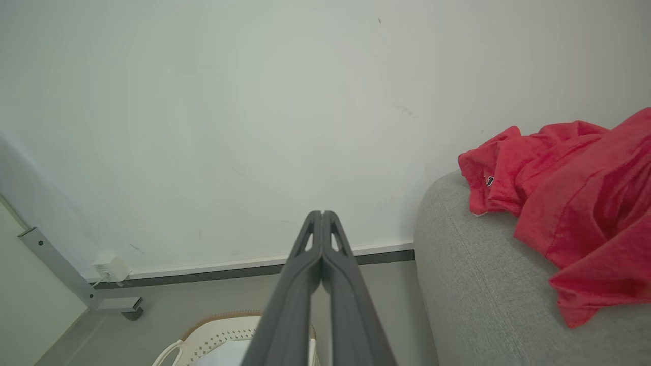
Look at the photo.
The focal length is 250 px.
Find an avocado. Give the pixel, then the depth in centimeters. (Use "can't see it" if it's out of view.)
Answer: can't see it
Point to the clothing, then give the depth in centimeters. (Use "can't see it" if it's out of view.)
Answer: (574, 203), 19.1 cm
